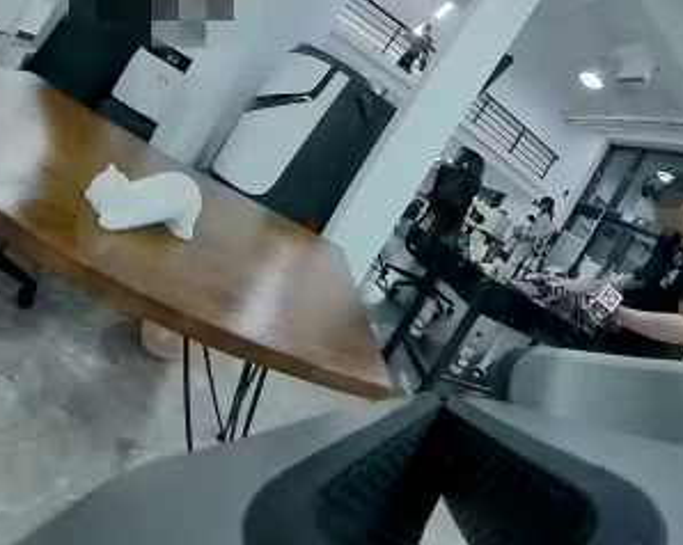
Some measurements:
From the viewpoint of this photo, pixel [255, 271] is 58.4 cm away.
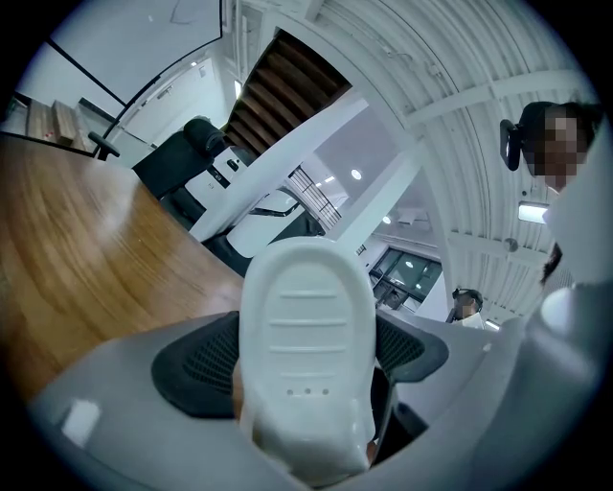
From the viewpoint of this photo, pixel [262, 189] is 151.3 cm away.
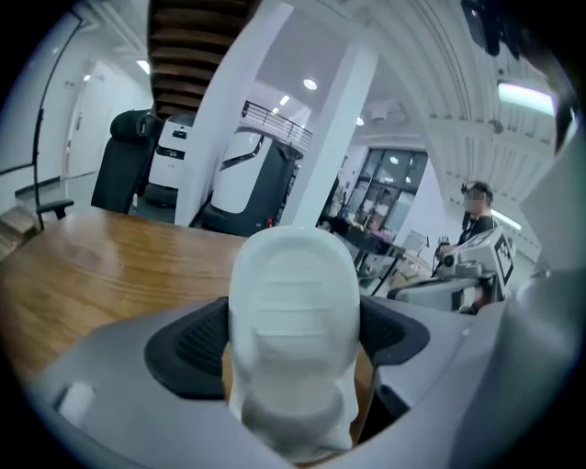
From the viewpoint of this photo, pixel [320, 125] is 92.3 cm away.
